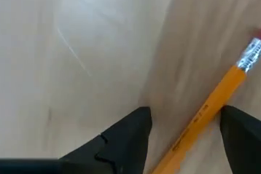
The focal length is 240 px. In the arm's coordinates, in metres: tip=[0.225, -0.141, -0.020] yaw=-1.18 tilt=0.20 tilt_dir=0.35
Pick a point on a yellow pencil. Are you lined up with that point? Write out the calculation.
Yellow pencil: at (221, 90)
Going straight down, the gripper lands at: (186, 116)
Offset right in the image ≈ 0.015 m
Offset up in the image ≈ 0.015 m
Image right, in the arm's axes = (cos(yaw), sin(yaw)) = (cos(-1.18), sin(-1.18)) = (0.381, -0.925)
Image up, in the arm's axes = (-sin(yaw), cos(yaw)) = (0.925, 0.381)
Move = offset right * image right + offset up * image up = 0.015 * (0.381, -0.925) + 0.015 * (0.925, 0.381) = (0.020, -0.008) m
Target = tip + move = (0.225, -0.141) + (0.020, -0.008) = (0.245, -0.149) m
Distance to move = sqrt(0.020^2 + (-0.008)^2) = 0.022 m
Lined up (within 0.02 m)? 0.022 >= 0.02, so no
